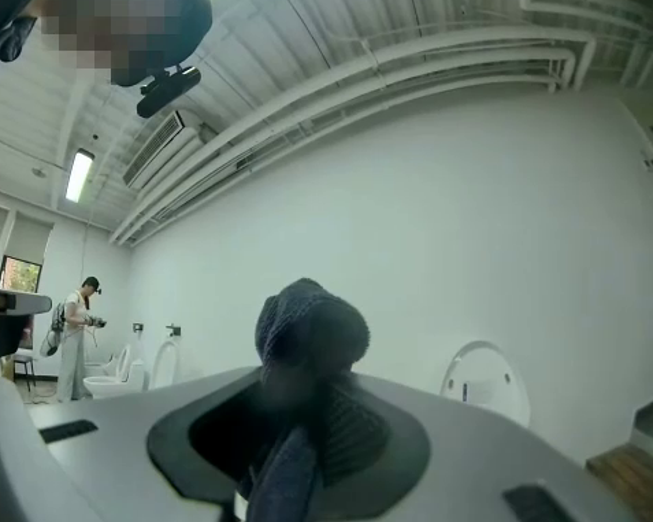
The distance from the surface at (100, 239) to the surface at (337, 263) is 400 centimeters.
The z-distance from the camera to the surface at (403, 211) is 118 centimeters.
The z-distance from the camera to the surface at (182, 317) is 172 centimeters.
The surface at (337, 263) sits 124 centimeters from the camera.
